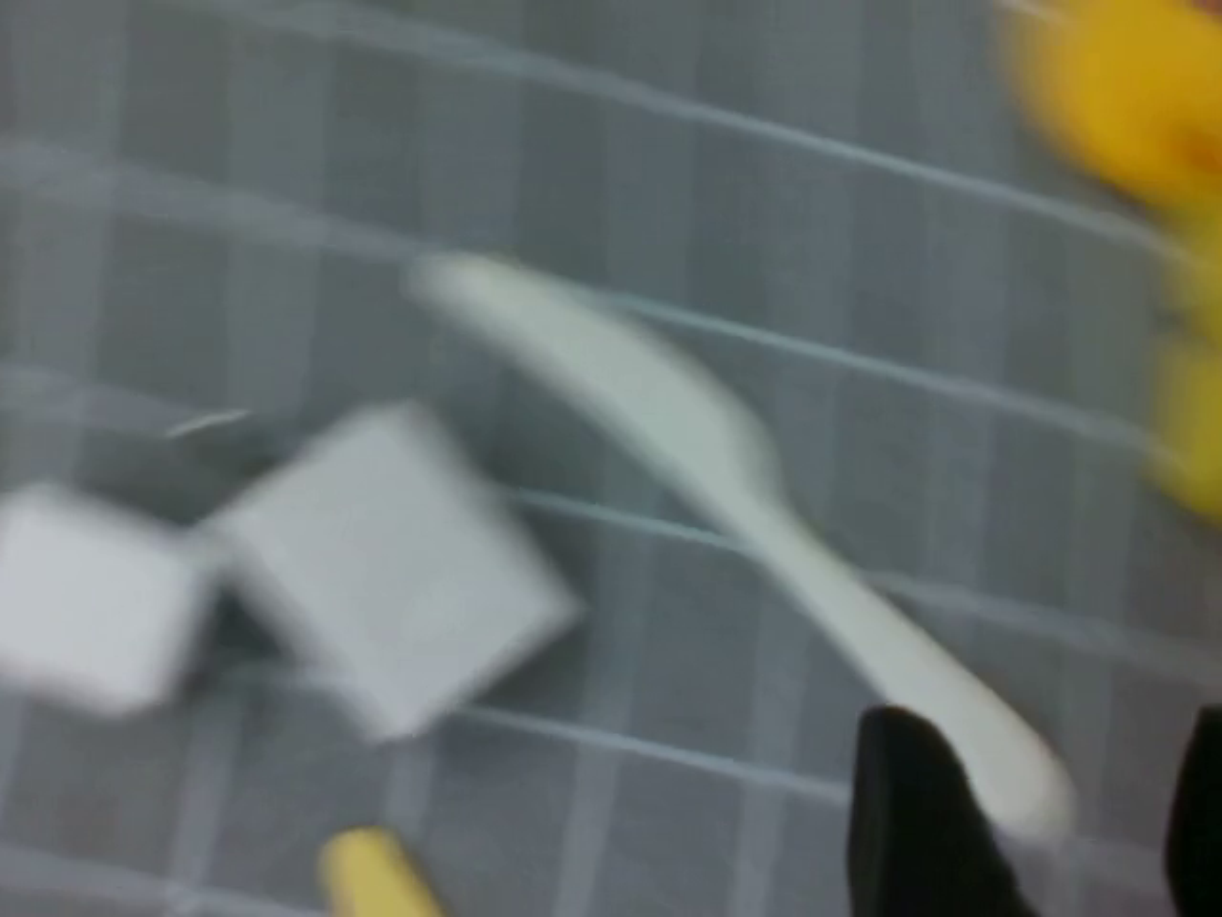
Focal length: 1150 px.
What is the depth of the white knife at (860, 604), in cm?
26.4
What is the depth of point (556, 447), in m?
0.249
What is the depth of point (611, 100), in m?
0.255
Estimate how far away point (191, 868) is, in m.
0.228
